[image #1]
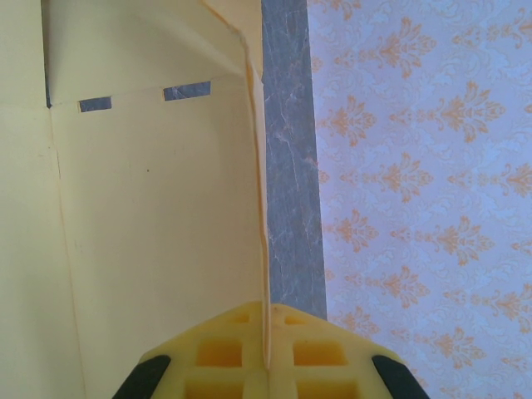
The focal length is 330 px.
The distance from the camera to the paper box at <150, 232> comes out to one hundred fifty-seven millimetres.
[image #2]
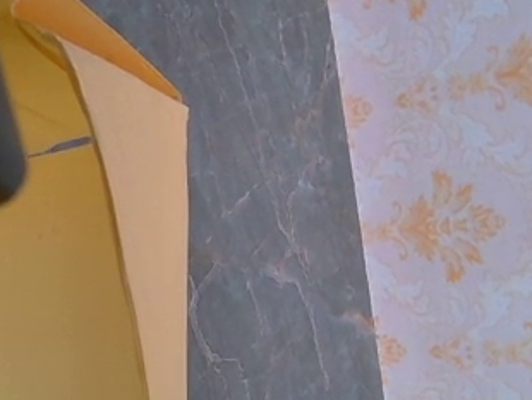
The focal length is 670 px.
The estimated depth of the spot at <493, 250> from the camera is three hundred seventy millimetres.
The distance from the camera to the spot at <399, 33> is three hundred eighty-seven millimetres.
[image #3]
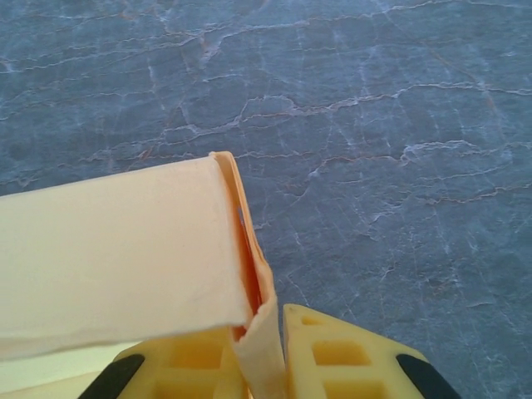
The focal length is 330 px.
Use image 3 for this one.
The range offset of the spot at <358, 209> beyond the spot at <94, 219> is eighty-five millimetres.
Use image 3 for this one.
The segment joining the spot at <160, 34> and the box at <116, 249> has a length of one hundred ninety-seven millimetres.
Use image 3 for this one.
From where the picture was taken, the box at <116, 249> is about seventy-two millimetres away.
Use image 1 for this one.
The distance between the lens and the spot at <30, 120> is one hundred thirty-two millimetres.
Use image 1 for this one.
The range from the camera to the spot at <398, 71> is three hundred fifty-four millimetres.
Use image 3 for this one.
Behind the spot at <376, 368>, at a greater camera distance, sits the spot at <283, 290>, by eighty-nine millimetres.
